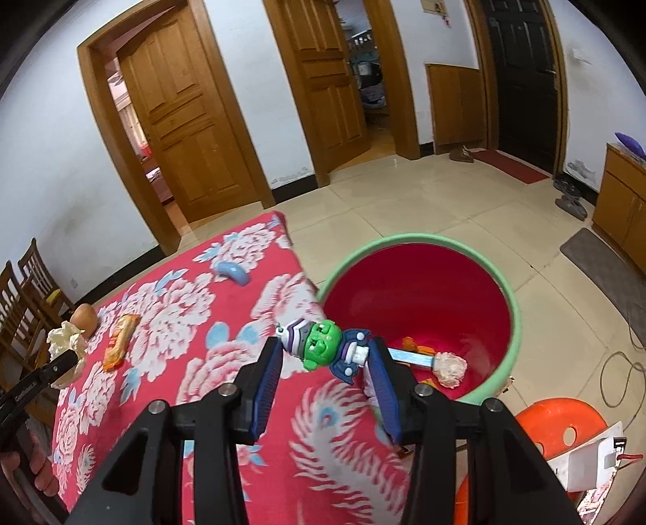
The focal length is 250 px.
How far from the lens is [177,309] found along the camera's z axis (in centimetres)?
30.8

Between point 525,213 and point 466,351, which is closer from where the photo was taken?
point 466,351

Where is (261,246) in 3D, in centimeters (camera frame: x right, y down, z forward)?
(-9.5, -5.2, 36.6)

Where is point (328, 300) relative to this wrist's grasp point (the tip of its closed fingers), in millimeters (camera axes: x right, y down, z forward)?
(5, -11, 191)

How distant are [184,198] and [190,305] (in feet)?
6.752

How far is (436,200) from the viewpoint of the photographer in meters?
1.359

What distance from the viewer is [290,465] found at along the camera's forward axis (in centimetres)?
14.6

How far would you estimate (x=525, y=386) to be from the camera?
1.724ft

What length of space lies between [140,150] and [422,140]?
14.234 feet

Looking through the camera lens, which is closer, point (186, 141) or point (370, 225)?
point (370, 225)

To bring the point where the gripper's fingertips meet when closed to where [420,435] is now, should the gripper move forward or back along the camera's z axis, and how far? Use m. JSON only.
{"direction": "back", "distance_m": 0.069}

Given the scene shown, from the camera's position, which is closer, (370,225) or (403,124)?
(370,225)

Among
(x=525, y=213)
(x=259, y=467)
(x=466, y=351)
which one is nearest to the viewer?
(x=259, y=467)

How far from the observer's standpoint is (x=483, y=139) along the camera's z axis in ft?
6.168

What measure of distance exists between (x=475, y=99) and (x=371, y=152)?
1267 millimetres

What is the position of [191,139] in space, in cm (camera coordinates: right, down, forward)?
(-104.9, -111.1, 152.2)

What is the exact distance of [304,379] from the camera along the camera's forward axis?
19.8 cm

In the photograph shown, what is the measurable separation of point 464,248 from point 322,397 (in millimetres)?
244

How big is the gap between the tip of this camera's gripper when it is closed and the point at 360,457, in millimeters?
92

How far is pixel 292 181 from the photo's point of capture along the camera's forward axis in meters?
1.738

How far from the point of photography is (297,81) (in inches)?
49.81

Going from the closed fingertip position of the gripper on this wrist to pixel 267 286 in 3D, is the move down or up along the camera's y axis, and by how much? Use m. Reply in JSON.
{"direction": "up", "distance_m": 0.029}

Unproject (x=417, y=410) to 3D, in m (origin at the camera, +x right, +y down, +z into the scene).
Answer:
(0.031, 0.043, 0.070)

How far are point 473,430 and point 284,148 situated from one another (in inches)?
71.55

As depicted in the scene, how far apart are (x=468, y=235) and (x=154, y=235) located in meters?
2.106

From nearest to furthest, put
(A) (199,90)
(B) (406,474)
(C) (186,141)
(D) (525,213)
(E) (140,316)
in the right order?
(B) (406,474), (E) (140,316), (D) (525,213), (A) (199,90), (C) (186,141)

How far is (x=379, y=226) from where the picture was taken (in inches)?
51.01
